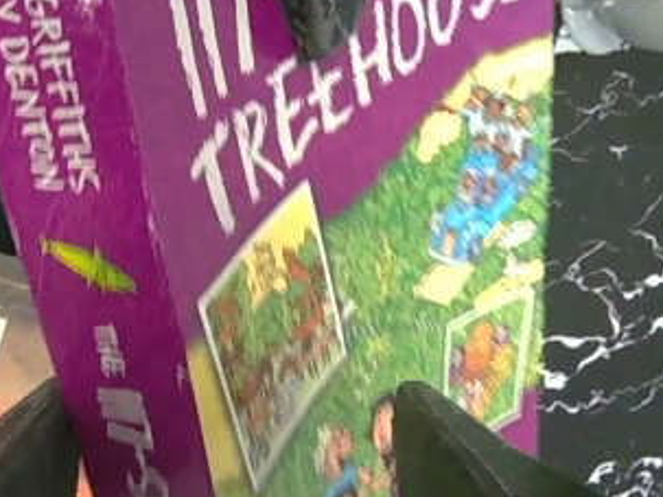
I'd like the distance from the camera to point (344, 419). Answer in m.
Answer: 0.164 m
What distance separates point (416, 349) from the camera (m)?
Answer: 0.187 m
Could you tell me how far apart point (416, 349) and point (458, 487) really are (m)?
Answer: 0.085 m
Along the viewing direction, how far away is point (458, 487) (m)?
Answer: 0.102 m
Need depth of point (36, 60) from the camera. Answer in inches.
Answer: 4.1 in
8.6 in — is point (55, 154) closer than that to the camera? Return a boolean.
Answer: true
